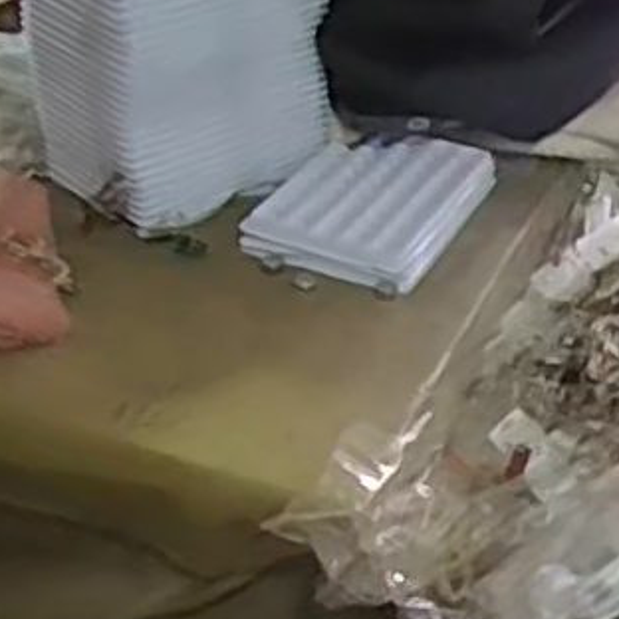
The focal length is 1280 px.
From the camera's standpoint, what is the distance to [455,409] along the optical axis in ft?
1.926

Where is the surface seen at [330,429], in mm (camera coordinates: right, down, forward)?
(9, 49, 520)

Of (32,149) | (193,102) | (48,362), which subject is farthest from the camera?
(32,149)

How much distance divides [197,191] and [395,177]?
106mm

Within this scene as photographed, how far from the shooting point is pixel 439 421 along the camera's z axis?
0.582 metres

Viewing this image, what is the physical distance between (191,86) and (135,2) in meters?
0.055

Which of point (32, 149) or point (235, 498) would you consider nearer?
point (235, 498)

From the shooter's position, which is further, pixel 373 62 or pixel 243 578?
pixel 373 62

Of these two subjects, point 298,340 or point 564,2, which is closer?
point 298,340

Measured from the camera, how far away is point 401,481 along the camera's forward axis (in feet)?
1.750

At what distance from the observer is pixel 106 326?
1.936ft

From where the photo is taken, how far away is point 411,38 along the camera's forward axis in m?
0.673

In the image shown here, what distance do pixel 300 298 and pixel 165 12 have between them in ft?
0.481

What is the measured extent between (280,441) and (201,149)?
192 mm

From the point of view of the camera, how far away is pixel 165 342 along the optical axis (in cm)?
57.7

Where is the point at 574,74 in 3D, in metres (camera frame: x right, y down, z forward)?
(0.144, -0.129, 0.686)

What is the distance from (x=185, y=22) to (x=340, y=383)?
196 mm

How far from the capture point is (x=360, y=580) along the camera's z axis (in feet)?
1.648

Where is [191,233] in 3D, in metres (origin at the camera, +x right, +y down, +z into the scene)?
(-0.058, -0.038, 0.647)

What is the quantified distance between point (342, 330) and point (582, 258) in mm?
136

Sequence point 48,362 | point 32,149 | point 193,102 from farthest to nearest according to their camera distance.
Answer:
point 32,149, point 193,102, point 48,362

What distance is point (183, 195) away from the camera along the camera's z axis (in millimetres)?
650

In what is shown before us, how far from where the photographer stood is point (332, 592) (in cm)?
50.2
